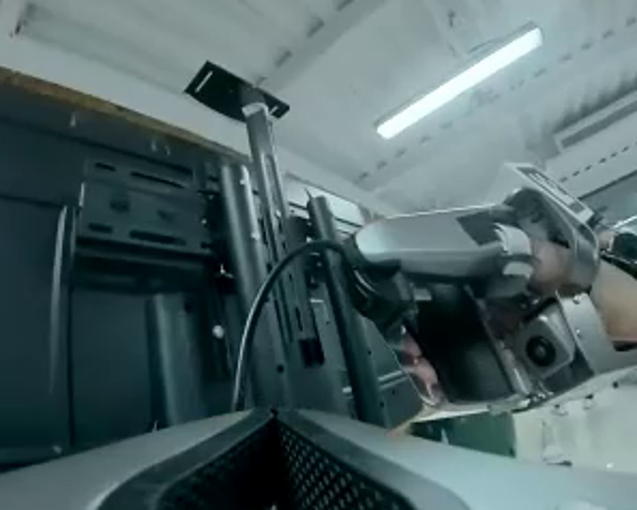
Prompt: Can you tell how far the spot at pixel (554, 110) is from the camera?
Response: 9.1 feet

Prompt: In the actual world, the spot at pixel (179, 159) is how far from the spot at pixel (554, 110)?
Response: 12.0 feet

Prompt: Distance of the spot at pixel (179, 159) from the lens?
Response: 1.9 feet

Prompt: From the camera's point of view, is the spot at pixel (170, 52) more than 2 feet away? (Y/N)
Response: Y

Prompt: What distance is there between the spot at pixel (453, 41) and the spot at pixel (170, 52)?
Response: 5.3 feet

Prompt: Distance of the spot at pixel (419, 256) from the lens?
Response: 0.5 feet

Prompt: Compute the depth of the spot at pixel (367, 13) in camera coordinates.
Response: 4.9 feet

